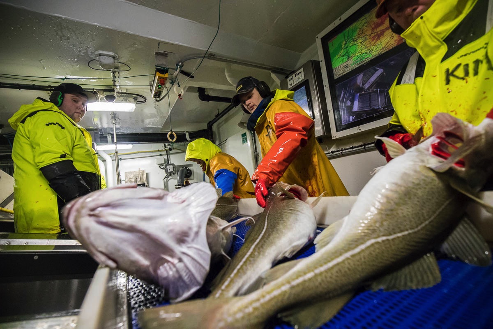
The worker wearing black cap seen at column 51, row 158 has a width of 1.7 feet.
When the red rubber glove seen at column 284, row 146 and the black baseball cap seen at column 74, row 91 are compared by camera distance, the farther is the black baseball cap.
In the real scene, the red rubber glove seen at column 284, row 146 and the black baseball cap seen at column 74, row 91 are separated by 5.0 feet, point to point.
